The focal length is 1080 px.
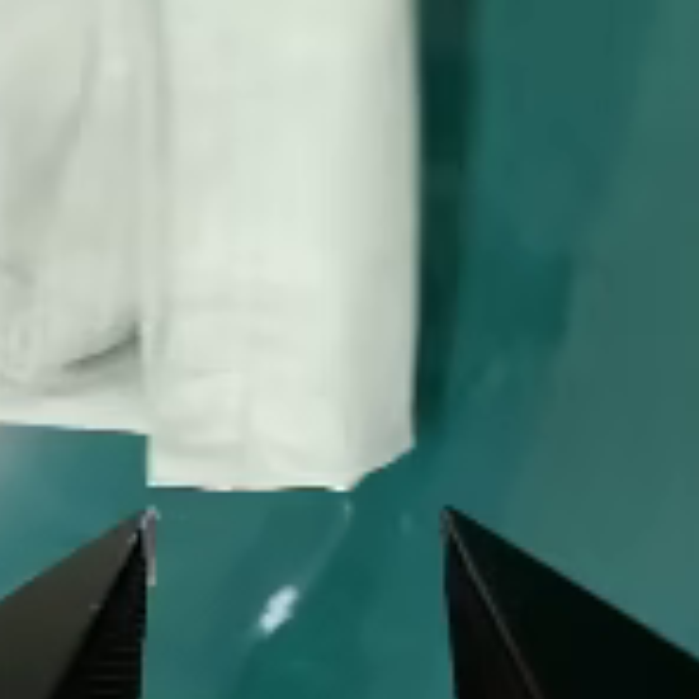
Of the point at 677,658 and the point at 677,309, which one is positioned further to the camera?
the point at 677,309

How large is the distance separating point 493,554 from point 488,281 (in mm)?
161

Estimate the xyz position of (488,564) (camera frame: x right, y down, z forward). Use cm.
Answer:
(1.8, 2.8, 14.3)

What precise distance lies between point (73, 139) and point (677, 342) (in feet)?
0.556

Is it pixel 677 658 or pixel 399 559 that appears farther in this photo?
pixel 399 559

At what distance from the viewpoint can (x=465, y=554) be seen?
14.8cm

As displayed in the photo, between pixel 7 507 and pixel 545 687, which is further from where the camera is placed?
pixel 7 507

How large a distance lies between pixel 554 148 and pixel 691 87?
0.119 ft

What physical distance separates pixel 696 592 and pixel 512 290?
10.2 cm

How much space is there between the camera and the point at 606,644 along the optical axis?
0.119 m

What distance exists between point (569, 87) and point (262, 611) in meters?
0.173

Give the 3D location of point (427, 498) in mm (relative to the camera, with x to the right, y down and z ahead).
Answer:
(22, 43, 316)

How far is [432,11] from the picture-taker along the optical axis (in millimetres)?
286

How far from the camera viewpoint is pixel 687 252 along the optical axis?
0.298 m

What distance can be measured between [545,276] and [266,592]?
124 mm

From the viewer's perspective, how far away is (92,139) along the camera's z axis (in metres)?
0.273

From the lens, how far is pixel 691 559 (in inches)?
12.44

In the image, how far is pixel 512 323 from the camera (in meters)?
0.303

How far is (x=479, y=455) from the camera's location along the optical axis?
12.29 inches

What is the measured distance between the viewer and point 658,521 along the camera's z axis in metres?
0.314

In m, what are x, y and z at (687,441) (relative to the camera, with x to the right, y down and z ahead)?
(0.092, 0.025, 0.309)
